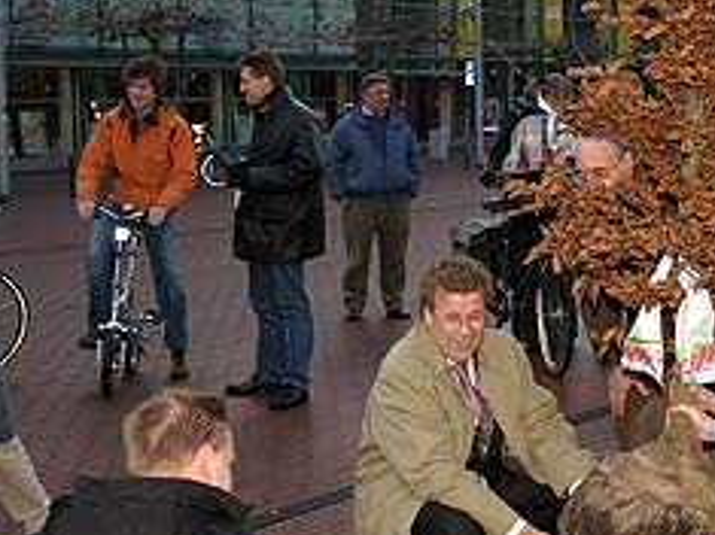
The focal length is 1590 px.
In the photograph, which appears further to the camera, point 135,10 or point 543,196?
point 135,10

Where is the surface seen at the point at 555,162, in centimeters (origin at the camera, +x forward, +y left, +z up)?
(545, -68, 36)

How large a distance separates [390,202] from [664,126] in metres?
7.19

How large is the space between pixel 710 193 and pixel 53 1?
30.7 metres

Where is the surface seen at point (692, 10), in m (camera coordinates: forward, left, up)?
(5.00, -1.06, 0.82)

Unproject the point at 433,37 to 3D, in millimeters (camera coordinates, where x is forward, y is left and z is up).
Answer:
(41528, -1982, 5977)

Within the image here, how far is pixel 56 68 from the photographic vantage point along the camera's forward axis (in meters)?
35.8

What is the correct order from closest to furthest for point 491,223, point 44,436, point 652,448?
1. point 652,448
2. point 44,436
3. point 491,223

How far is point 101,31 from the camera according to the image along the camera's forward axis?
34.0 meters

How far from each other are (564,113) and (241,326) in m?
7.37

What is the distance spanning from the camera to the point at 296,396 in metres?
9.28

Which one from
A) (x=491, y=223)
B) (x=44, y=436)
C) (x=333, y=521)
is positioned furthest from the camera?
(x=491, y=223)

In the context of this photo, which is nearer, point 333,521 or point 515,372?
point 515,372

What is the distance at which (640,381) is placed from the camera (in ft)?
18.8

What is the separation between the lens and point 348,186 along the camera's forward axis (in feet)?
40.0

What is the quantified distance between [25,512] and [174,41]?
3231cm

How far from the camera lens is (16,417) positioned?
29.9 ft

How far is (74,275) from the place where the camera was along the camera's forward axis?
16435 millimetres

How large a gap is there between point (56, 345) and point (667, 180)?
23.8ft

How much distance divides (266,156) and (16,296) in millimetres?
2745

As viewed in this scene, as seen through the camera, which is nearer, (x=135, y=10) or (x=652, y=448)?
(x=652, y=448)

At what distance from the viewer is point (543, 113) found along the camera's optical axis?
40.3 feet

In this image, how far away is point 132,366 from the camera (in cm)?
1019
